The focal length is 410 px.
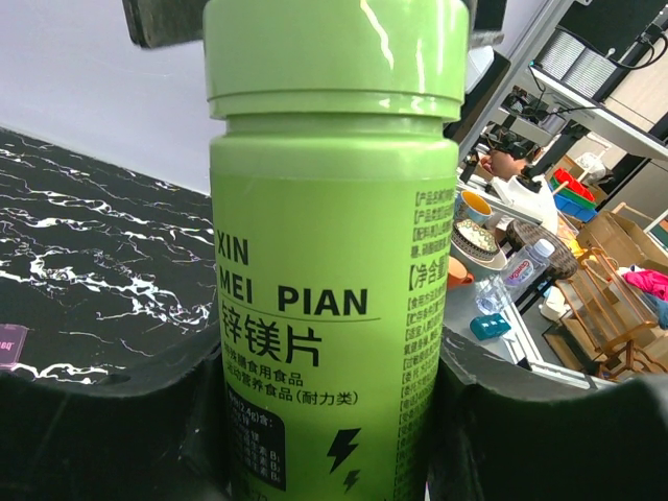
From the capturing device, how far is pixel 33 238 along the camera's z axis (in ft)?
1.658

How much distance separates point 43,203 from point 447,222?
637mm

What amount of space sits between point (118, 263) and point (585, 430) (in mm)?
580

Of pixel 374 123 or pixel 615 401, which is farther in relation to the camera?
pixel 374 123

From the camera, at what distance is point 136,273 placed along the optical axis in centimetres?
53.3

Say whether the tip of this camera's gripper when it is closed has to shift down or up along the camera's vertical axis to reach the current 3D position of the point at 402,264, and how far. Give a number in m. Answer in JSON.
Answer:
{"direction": "up", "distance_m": 0.017}

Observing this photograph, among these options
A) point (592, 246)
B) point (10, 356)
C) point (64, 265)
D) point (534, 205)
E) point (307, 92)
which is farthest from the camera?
point (592, 246)

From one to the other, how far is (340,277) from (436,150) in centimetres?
2.7

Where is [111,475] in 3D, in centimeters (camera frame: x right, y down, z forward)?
(-3.1, 3.0, 5.5)

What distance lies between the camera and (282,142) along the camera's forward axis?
6.4 cm

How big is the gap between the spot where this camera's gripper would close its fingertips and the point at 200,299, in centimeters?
44.0

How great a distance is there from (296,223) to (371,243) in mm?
13

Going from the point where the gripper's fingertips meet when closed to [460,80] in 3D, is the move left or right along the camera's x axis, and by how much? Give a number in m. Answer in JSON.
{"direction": "right", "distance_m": 0.025}

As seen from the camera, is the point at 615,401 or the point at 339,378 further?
the point at 339,378

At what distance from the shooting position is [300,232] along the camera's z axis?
0.067 m

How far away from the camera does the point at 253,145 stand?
6.6 cm

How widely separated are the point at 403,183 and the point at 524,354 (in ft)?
2.636

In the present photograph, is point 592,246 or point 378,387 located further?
point 592,246

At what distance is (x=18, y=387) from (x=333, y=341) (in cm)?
4.5

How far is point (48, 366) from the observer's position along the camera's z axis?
40.4 centimetres

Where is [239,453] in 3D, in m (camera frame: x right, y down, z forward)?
(-0.021, 0.044, 0.089)

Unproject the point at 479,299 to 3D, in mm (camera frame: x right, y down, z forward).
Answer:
(298, 93, 841)

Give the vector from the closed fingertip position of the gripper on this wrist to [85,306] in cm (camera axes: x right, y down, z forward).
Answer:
(-28.9, 4.1, 31.9)

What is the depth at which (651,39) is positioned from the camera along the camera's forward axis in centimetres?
74.2

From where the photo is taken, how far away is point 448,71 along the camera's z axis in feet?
0.229

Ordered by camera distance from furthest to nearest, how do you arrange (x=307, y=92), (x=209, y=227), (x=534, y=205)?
(x=534, y=205), (x=209, y=227), (x=307, y=92)

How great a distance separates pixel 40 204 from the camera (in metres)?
0.548
